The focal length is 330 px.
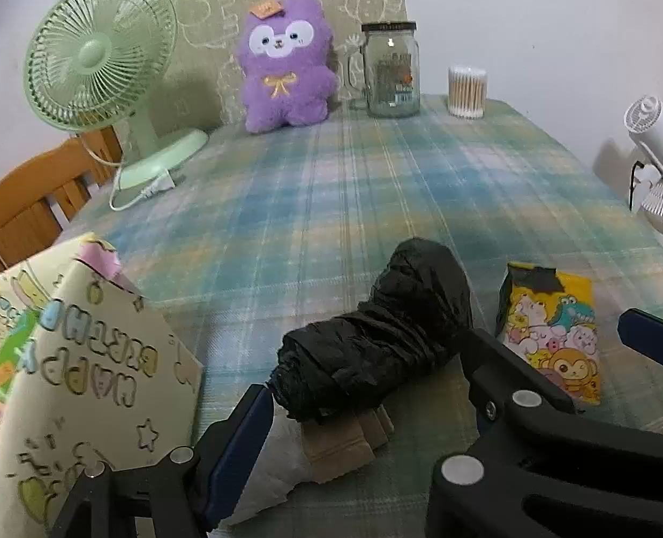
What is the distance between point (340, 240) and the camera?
0.749 feet

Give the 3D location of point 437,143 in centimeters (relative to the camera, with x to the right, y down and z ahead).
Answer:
(11.3, -14.2, 33.4)

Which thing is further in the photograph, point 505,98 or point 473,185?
point 505,98

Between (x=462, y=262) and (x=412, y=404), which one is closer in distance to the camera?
(x=412, y=404)

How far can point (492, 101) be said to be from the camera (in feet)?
1.539

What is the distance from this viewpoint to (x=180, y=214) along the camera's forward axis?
0.306m

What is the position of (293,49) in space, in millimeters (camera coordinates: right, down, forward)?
(-61, -300, 375)

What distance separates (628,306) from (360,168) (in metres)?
0.257

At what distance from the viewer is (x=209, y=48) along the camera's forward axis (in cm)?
43.5

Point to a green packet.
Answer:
(7, 362)

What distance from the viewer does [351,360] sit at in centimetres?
12.0

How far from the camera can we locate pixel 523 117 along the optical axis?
403 millimetres

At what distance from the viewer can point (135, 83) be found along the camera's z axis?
311 millimetres

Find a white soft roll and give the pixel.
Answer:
(278, 469)

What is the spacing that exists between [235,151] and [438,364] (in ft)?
1.249

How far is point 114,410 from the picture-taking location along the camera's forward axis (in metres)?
0.089

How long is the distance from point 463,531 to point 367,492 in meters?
0.079

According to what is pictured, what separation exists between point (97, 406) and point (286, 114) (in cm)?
43.0
